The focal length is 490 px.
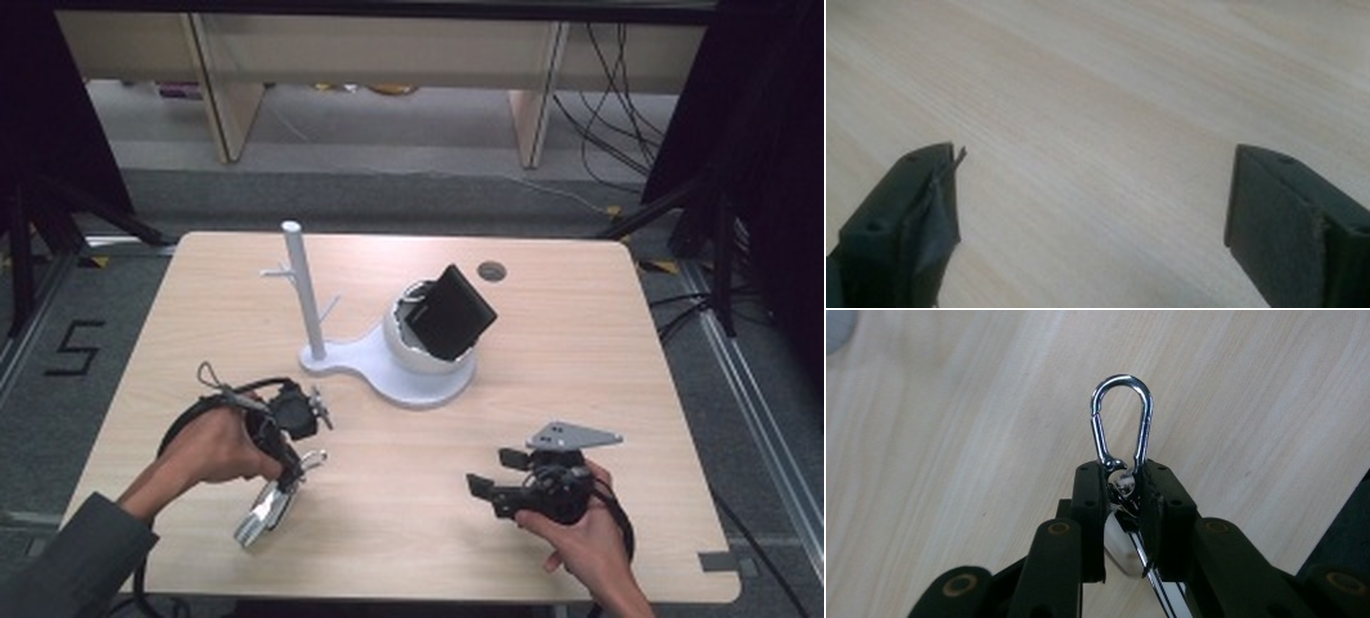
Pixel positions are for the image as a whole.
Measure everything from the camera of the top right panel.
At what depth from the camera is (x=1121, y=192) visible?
0.539ft

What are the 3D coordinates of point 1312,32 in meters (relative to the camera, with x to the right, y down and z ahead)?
(0.078, -0.045, 0.187)

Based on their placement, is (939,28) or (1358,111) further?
(939,28)

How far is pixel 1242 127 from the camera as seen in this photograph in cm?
17.0

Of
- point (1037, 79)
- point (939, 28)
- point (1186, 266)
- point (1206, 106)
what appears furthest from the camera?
point (939, 28)

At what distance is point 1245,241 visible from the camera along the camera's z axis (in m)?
0.100

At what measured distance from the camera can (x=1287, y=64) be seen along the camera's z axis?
0.181 m

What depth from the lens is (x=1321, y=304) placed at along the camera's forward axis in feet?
0.249

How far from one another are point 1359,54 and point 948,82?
0.520 ft

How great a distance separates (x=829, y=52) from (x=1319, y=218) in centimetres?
24.1

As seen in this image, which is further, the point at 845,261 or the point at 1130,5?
the point at 1130,5

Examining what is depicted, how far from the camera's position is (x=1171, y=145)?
0.562 ft

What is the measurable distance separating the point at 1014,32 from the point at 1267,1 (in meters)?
0.107

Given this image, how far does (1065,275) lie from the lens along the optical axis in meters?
0.152

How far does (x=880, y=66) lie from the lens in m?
0.222

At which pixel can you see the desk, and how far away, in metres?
(1078,86), 0.193 metres

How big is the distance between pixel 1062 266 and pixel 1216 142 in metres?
0.065

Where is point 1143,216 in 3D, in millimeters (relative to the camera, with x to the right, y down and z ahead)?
(14, 20, 158)
